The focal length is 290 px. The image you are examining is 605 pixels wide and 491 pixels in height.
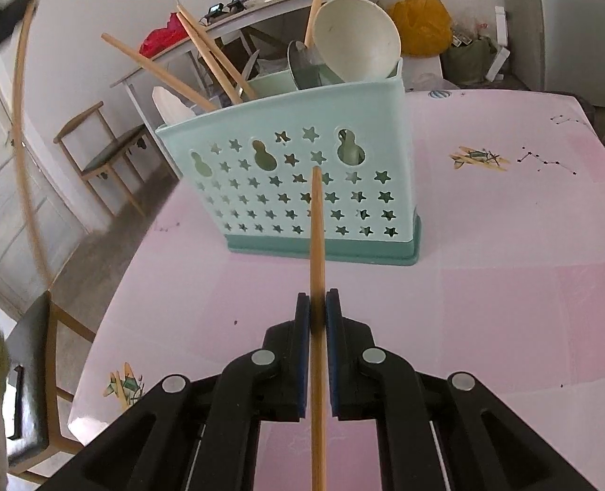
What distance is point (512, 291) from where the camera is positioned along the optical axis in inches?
6.67

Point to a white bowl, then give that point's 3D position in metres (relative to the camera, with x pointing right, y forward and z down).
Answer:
(356, 38), at (0.031, 0.135, -0.120)

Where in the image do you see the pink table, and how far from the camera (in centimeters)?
(530,259), 17.7 centimeters

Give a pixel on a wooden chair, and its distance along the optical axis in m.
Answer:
(102, 146), 1.467 m

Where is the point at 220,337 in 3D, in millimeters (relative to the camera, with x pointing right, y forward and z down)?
(-69, 227, 77)

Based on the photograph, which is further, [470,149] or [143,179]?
[143,179]

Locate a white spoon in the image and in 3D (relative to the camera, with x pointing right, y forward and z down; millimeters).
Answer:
[173,106], at (-110, 205, -115)

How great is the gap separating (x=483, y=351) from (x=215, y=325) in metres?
0.209

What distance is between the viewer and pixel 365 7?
0.375 ft

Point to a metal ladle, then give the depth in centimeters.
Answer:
(302, 61), 16.0 centimeters

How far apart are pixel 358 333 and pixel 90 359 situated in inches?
12.81

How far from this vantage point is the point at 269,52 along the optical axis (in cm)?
175.2

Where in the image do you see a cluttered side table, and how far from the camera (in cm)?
(243, 14), 71.2 cm

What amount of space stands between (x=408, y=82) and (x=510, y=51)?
870 mm

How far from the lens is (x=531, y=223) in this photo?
19.6cm

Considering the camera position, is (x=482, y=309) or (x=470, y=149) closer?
(x=482, y=309)

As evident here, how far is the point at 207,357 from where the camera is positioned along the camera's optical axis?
0.713ft

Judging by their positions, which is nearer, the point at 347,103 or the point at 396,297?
the point at 347,103

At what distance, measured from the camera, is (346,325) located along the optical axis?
99 mm

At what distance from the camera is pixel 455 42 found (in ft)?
4.028

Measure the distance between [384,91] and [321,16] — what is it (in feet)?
0.225

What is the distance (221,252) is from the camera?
0.297m

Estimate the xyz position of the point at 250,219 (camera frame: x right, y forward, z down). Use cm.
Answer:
(-4.5, 24.6, -2.2)
